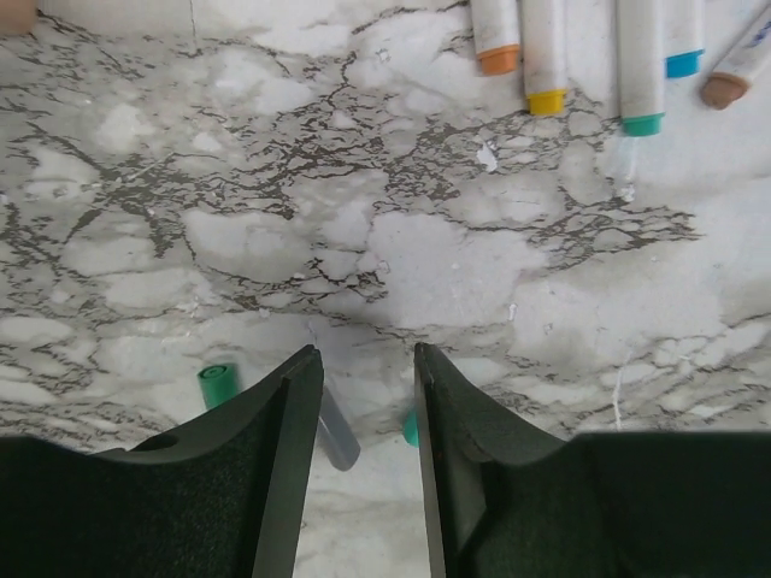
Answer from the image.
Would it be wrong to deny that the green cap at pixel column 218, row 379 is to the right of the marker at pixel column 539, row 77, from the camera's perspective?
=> No.
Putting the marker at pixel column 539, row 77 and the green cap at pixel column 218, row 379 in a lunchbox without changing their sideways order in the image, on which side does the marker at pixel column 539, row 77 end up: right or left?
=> Right.
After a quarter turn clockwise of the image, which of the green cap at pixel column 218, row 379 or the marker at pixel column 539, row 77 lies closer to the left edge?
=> The green cap.
